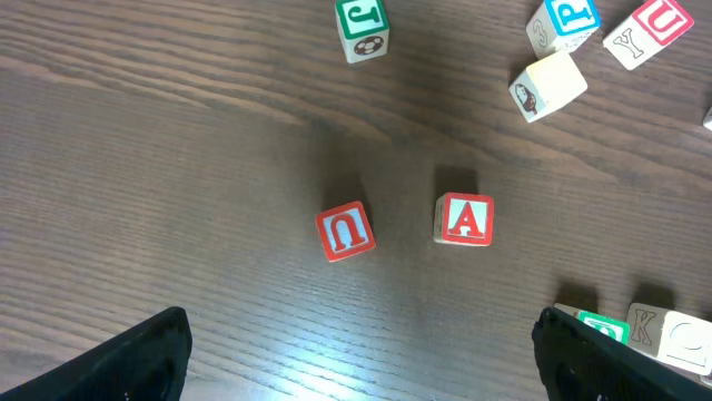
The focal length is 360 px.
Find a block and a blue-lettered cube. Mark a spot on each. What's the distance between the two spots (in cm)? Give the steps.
Block: pixel (342, 222), depth ≈ 21.9 cm
Blue-lettered cube: pixel (564, 21), depth ≈ 23.2 cm
Gap in the image plane ≈ 19.3 cm
Depth gap = 23.2 − 21.9 = 1.3 cm
Straight-line distance = √(gap in the image plane² + depth gap²) = √(19.3² + 1.3²) = 19.3 cm
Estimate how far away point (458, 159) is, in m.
0.25
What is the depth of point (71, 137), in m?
0.26
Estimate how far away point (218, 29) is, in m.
0.27
